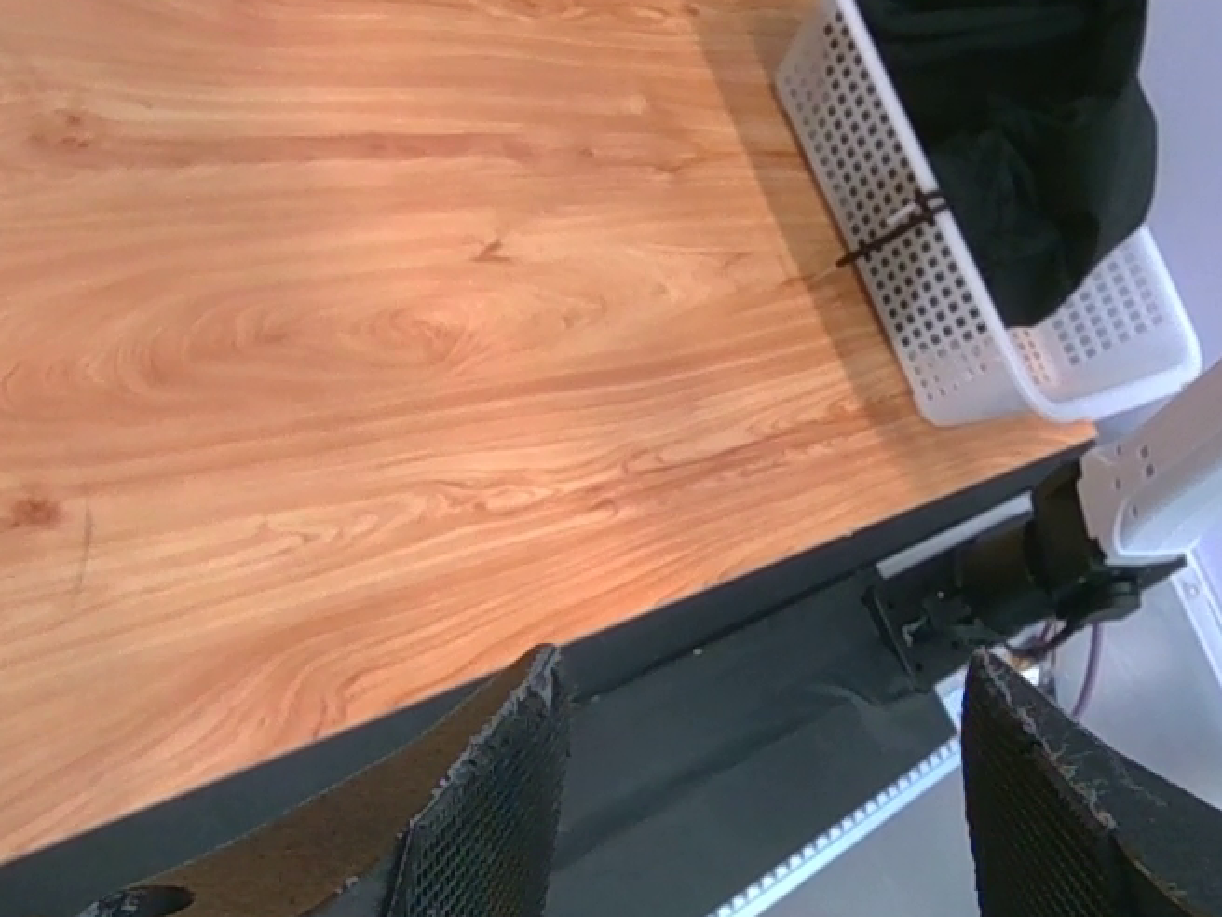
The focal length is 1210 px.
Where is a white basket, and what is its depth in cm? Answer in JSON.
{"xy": [1103, 353], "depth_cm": 99.1}
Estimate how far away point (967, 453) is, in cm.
85.5
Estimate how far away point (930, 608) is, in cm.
73.5
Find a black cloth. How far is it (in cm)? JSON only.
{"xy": [1004, 12], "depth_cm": 75.7}
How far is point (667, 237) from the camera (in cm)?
72.6
